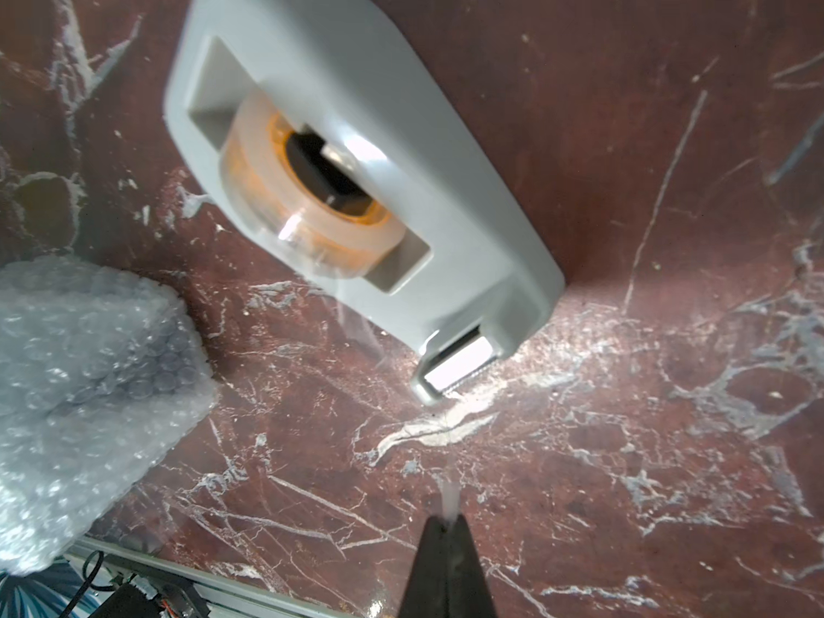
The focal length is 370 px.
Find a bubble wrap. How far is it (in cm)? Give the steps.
Pixel: (71, 386)
Opposite edges: (71, 258), (71, 540)
Size in pixels = 540 − 258 = 282 px
Physical size ≈ 13.4 cm
Distance from the camera = focal length × physical size ÷ size in pixels = 370 × 13.4 ÷ 282 = 17.6 cm
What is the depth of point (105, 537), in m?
0.49
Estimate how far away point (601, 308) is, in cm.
12.7
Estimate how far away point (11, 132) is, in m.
0.21
